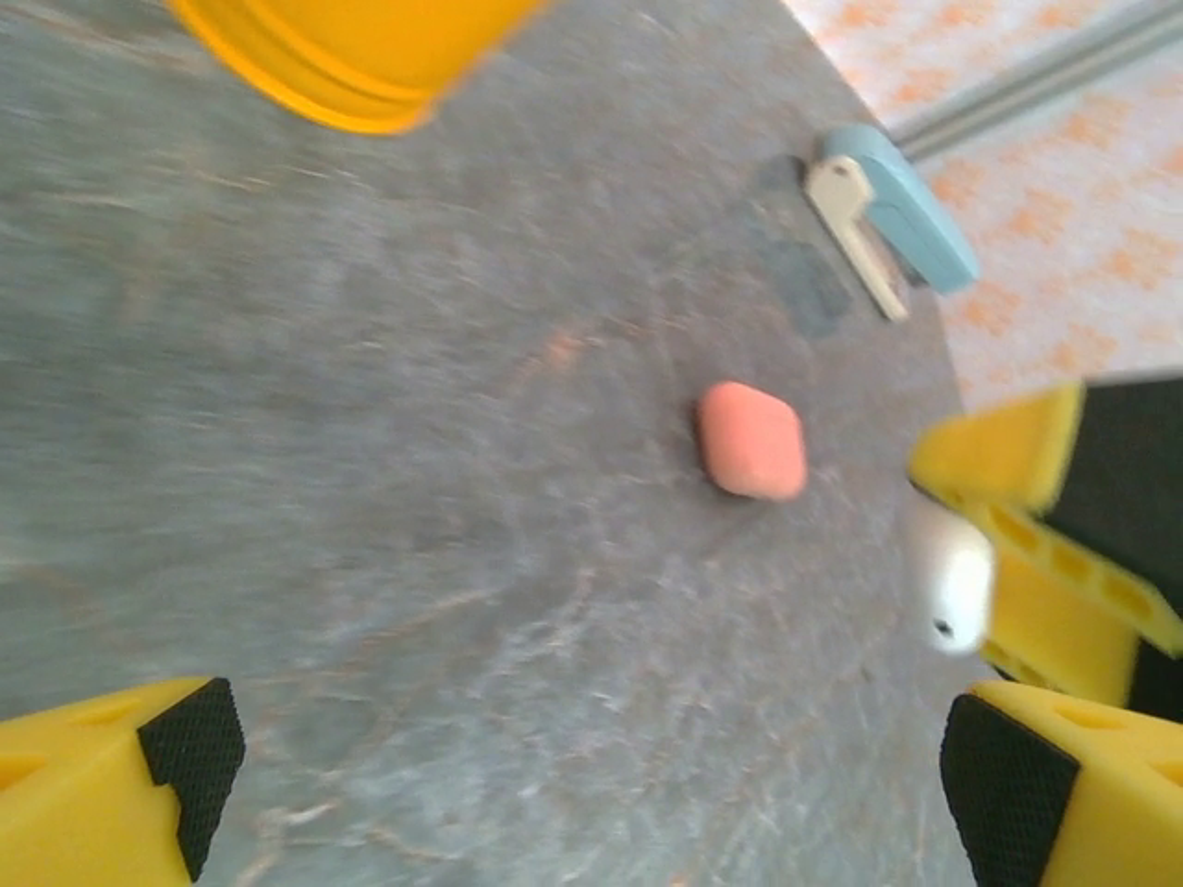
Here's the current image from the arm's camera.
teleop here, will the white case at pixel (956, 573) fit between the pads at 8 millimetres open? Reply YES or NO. NO
